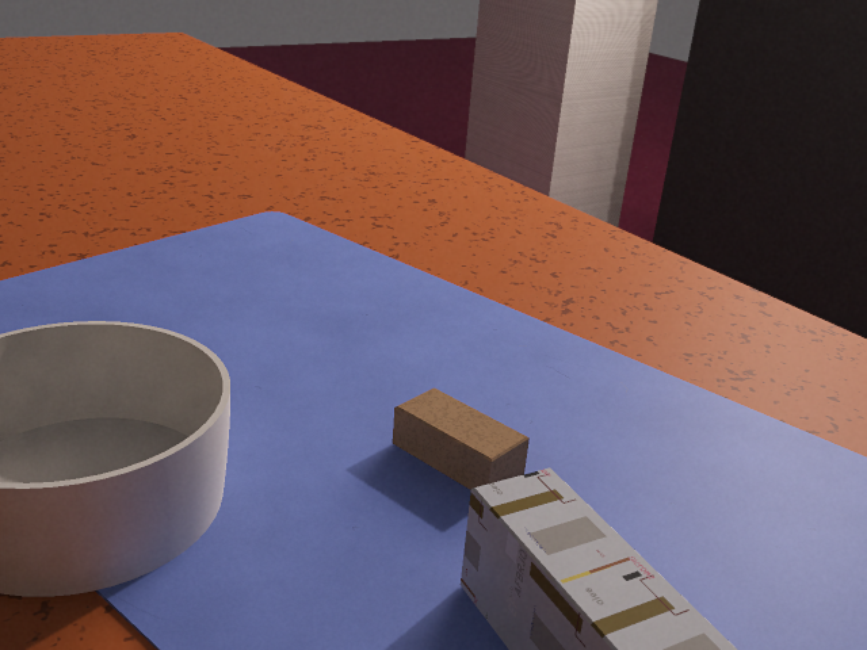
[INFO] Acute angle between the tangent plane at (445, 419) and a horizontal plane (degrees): 0
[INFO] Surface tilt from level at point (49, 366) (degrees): 86
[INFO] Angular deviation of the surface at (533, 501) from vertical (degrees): 90
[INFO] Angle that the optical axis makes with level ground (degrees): 26
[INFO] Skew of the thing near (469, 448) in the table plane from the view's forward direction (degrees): 50
